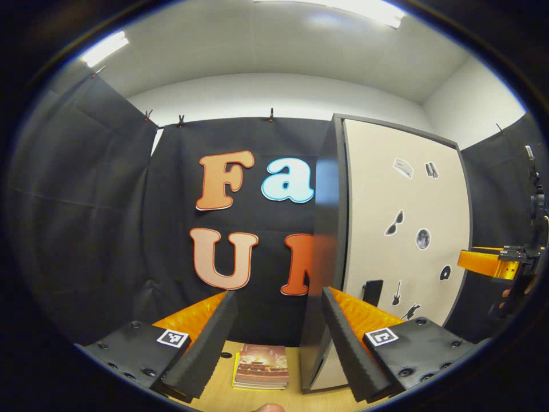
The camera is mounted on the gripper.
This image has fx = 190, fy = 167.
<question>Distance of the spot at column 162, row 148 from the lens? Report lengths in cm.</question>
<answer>I'd estimate 84.5 cm.</answer>
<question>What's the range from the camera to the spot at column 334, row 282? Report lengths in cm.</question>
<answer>About 28.6 cm from the camera.</answer>
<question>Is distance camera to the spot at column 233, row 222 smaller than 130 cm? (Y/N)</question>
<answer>Y</answer>
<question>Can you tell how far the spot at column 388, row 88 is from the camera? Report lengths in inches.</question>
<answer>About 53.1 in from the camera.</answer>
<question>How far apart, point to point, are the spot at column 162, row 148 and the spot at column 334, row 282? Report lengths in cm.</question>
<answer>Just about 107.0 cm.</answer>
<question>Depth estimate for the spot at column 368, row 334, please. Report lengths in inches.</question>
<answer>Looks like 2.6 in.</answer>
